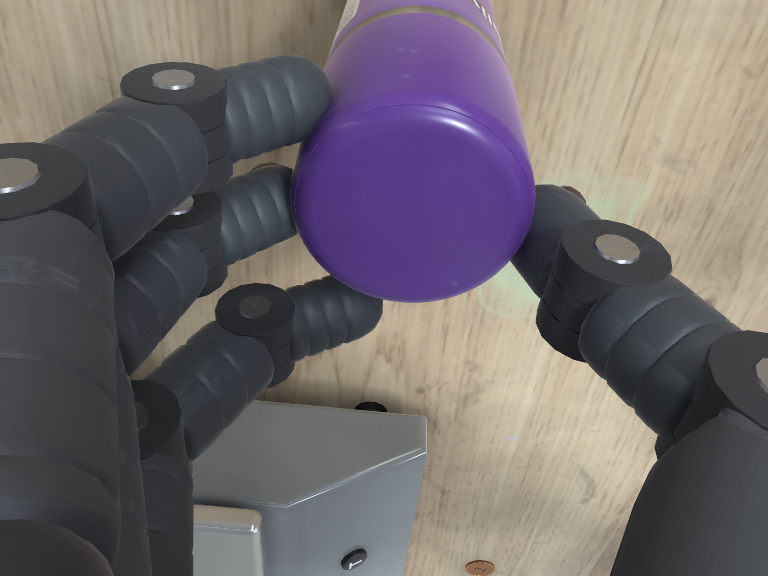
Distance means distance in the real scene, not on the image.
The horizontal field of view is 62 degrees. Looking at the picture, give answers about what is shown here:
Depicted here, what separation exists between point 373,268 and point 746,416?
0.07m

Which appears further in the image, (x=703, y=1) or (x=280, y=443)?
(x=280, y=443)

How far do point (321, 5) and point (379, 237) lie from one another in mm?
170

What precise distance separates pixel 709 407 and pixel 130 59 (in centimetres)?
26.4

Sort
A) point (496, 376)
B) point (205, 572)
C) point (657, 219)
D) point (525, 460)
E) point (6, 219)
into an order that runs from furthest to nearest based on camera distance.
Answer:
point (525, 460) → point (496, 376) → point (205, 572) → point (657, 219) → point (6, 219)

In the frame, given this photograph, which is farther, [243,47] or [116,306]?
[243,47]

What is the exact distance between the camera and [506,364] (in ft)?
1.24

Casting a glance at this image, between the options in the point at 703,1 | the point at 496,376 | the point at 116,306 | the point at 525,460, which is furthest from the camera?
the point at 525,460

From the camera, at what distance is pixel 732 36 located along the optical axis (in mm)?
251

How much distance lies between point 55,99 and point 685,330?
28.4 cm

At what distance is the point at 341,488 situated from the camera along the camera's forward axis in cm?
35.0

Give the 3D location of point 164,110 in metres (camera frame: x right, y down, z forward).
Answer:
(-0.032, -0.026, 0.092)

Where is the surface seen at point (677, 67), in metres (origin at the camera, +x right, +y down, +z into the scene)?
(0.121, -0.091, 0.260)

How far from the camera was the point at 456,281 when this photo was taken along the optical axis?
0.13 meters

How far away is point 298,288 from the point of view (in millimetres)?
136

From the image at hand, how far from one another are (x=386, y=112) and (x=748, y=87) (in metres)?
0.23

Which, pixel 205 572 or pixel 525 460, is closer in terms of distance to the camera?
pixel 205 572

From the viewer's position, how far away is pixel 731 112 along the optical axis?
27.1 centimetres

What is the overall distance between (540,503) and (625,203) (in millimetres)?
260

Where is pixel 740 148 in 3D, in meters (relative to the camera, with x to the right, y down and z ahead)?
(0.158, -0.062, 0.282)

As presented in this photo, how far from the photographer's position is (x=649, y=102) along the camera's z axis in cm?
27.0

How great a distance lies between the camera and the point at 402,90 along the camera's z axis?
105 mm

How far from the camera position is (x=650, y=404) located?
0.10 metres
